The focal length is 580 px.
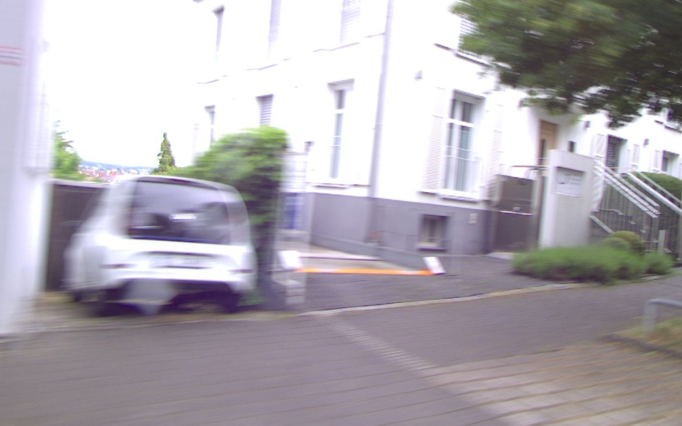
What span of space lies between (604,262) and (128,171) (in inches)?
309

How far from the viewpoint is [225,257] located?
6.03 meters

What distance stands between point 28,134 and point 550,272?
25.6ft

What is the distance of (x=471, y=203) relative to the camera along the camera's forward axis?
13.4m

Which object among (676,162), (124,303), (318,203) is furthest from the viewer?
(676,162)

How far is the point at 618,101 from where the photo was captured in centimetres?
907

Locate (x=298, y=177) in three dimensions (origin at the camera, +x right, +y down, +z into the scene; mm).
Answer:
(-507, -401, 6746)

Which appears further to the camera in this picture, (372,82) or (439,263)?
(372,82)

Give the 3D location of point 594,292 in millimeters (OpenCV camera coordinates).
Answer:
(3599, 1091, 8384)

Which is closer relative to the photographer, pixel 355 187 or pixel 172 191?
pixel 172 191

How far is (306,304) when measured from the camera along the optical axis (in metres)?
6.57

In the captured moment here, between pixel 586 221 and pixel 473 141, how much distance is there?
119 inches

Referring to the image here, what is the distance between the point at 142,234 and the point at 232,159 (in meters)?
2.28

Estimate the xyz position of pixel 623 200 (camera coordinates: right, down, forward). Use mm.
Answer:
(6880, -280, 14404)

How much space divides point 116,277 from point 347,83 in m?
8.49

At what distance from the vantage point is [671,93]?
9.20 meters

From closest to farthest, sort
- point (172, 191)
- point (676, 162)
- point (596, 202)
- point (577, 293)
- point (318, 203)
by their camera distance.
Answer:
1. point (172, 191)
2. point (577, 293)
3. point (318, 203)
4. point (596, 202)
5. point (676, 162)

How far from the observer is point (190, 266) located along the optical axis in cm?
582

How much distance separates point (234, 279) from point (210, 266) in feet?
1.04

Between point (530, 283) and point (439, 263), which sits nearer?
point (530, 283)

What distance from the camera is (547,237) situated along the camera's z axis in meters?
12.3

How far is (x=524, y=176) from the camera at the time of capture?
1398 centimetres

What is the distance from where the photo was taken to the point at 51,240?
1133cm
